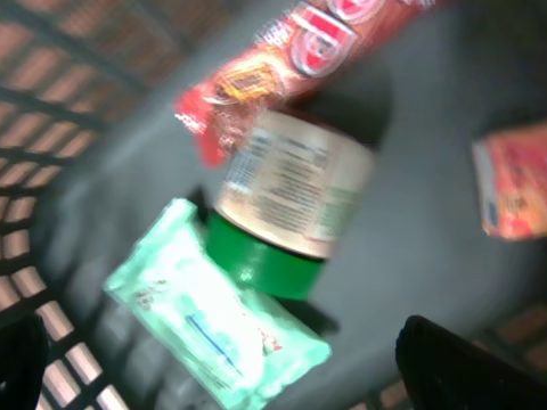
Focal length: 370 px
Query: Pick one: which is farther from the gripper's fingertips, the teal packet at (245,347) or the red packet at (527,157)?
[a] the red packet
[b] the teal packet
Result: [a] the red packet
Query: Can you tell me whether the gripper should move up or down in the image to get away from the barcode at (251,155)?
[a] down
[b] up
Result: [a] down
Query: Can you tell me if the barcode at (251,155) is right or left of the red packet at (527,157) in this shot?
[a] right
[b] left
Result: [b] left
